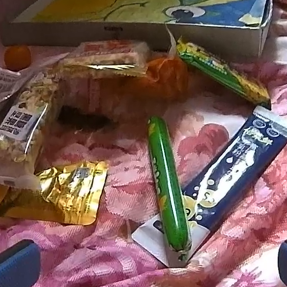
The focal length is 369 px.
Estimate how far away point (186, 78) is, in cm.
34.4
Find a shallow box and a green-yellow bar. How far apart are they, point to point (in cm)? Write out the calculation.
Shallow box: pixel (135, 27), depth ≈ 38.7 cm
Green-yellow bar: pixel (221, 74), depth ≈ 33.7 cm
Offset across the image ≈ 10.6 cm
Depth offset = 38.7 − 33.7 = 5.0 cm
Distance = √(offset across the image² + depth offset²) = √(10.6² + 5.0²) = 11.7 cm
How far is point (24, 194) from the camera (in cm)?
27.8
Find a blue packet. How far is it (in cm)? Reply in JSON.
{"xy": [236, 177], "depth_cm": 29.0}
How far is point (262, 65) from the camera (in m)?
0.383
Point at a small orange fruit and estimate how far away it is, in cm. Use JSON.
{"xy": [18, 57], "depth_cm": 40.5}
